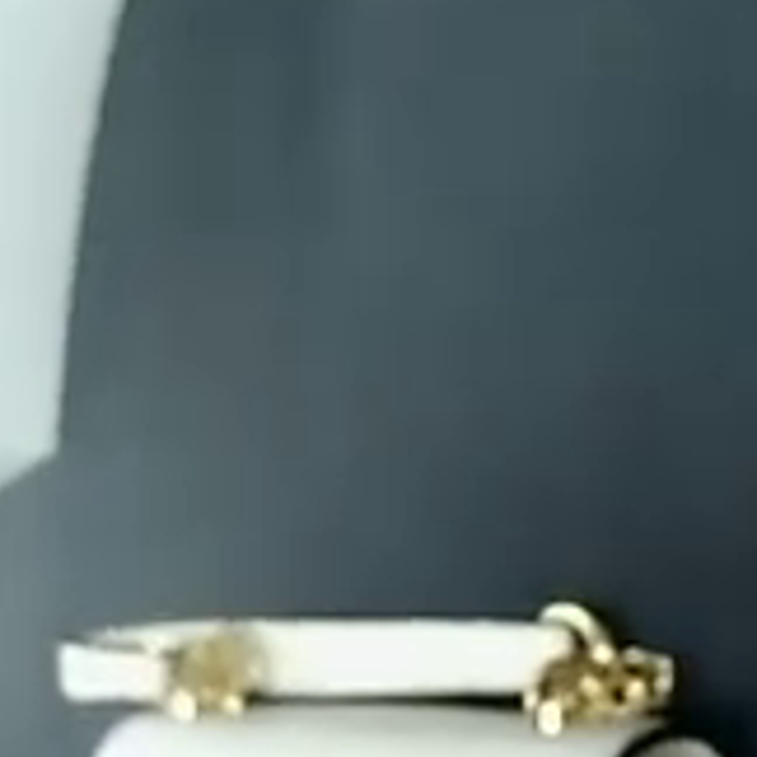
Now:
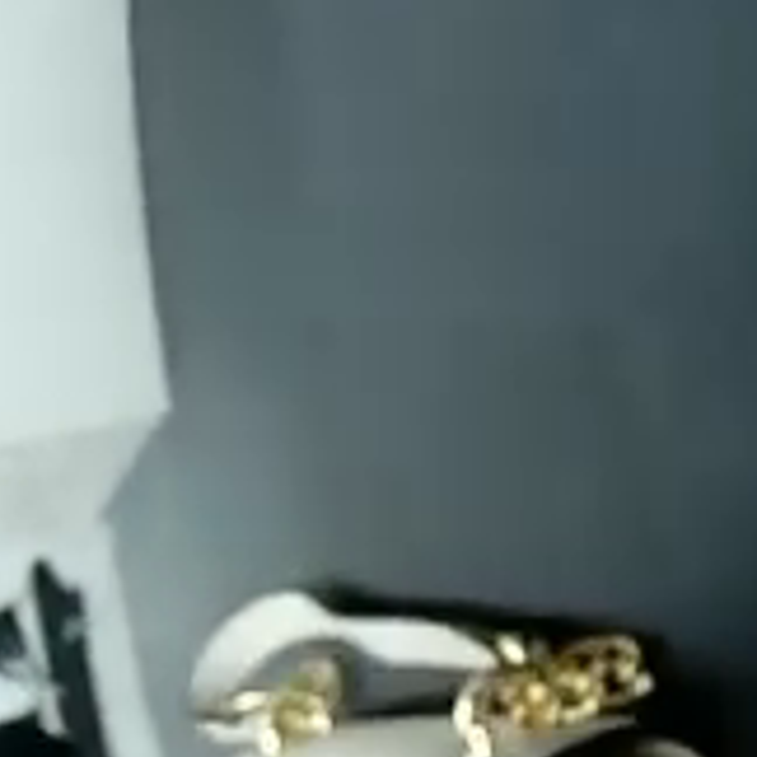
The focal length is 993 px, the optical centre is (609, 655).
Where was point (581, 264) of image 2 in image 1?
[634, 360]
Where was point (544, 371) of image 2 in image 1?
[573, 442]
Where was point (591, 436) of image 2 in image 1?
[613, 498]
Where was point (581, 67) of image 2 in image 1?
[668, 209]
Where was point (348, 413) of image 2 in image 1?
[312, 467]
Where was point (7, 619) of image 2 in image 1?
out of view
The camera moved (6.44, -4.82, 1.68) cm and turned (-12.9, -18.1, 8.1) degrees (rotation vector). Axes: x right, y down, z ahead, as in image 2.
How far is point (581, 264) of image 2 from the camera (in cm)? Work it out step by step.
Match in image 1: (634, 360)
Lens distortion: too large to triangulate
Depth: about 17.6 cm
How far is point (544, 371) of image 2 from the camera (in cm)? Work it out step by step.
Match in image 1: (573, 442)
Lens distortion: too large to triangulate
Depth: about 19.3 cm
